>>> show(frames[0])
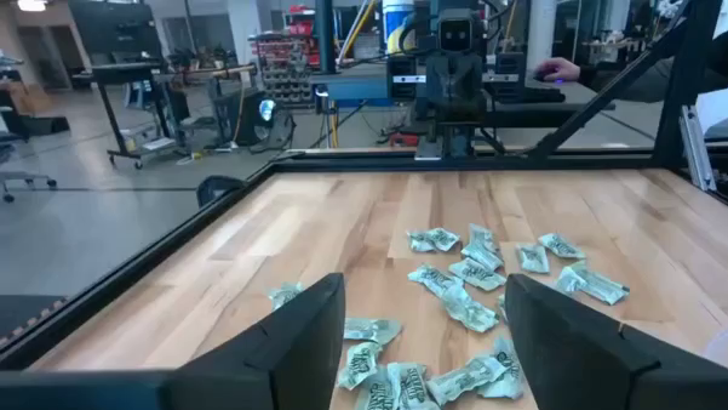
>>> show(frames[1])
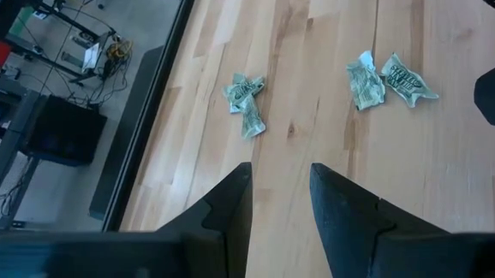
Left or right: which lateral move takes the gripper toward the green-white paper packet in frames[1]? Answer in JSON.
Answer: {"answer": "right"}
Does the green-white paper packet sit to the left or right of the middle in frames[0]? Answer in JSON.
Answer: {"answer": "right"}
